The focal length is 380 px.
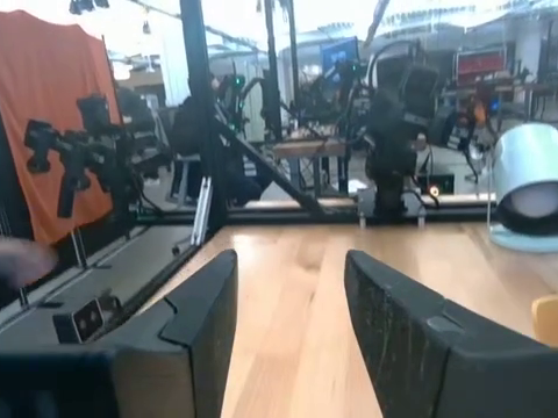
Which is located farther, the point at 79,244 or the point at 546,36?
the point at 546,36

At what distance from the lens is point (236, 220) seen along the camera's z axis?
82.8 centimetres

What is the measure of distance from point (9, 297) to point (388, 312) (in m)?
2.932

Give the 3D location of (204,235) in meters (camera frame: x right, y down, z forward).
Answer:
(-0.152, 0.053, 0.754)

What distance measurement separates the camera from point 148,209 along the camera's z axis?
2.979 ft

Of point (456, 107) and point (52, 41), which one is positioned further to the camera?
point (52, 41)

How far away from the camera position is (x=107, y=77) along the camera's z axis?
9.371 ft

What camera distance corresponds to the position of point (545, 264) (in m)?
0.539

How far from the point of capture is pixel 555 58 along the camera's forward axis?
400.6 cm

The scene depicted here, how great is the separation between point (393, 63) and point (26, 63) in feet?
7.785

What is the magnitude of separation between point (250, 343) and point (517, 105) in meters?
4.658

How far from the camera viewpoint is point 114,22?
310.2 centimetres

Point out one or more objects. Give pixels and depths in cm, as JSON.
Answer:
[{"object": "table", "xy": [448, 261], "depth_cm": 57.1}]

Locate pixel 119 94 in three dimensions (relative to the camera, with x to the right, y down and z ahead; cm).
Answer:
(-134.3, -96.0, 307.7)

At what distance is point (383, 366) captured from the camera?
0.283 ft

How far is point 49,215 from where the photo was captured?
2.456 meters

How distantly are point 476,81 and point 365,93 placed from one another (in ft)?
13.576

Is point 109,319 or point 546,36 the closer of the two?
point 109,319
